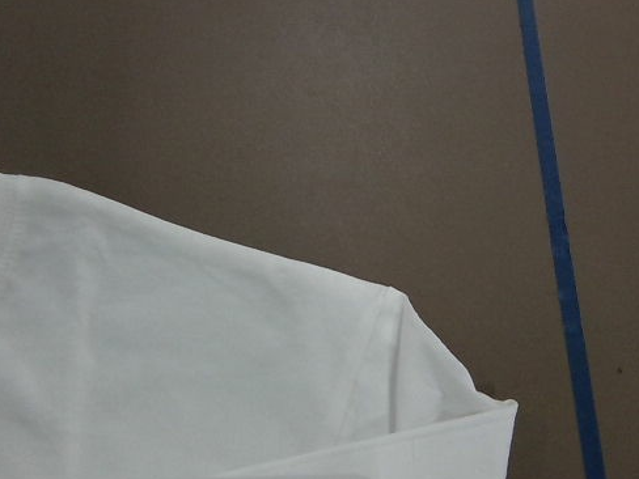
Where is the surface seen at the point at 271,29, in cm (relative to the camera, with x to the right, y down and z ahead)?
(-2.5, -11.1, 31.8)

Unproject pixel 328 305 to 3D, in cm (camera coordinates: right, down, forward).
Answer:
(0.4, 3.0, 27.6)

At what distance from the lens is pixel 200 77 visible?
305mm

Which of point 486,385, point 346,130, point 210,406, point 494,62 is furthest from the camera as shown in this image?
point 494,62

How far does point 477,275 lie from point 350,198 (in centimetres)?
7.3

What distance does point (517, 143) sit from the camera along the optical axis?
1.045 feet

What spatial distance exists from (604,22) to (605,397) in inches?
8.36

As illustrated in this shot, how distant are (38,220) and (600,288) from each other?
272 millimetres

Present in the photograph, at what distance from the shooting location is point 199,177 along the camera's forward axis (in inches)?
11.45

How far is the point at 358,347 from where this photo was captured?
10.64 inches

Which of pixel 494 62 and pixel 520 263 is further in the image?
pixel 494 62

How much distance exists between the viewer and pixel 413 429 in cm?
26.0

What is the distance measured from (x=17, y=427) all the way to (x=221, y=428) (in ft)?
0.271

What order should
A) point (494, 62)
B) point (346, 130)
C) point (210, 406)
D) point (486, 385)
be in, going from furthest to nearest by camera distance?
point (494, 62), point (346, 130), point (486, 385), point (210, 406)

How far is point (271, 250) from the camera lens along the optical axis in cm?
28.6

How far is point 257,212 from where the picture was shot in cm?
29.0

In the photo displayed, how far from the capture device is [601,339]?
0.297m

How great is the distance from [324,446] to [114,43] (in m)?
0.218

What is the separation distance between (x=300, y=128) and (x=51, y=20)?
5.35 inches

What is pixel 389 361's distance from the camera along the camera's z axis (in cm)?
26.9

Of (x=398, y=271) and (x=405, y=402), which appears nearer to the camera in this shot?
(x=405, y=402)

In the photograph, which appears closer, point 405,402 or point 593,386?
point 405,402

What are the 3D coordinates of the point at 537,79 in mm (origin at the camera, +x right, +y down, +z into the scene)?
(121, -89, 331)
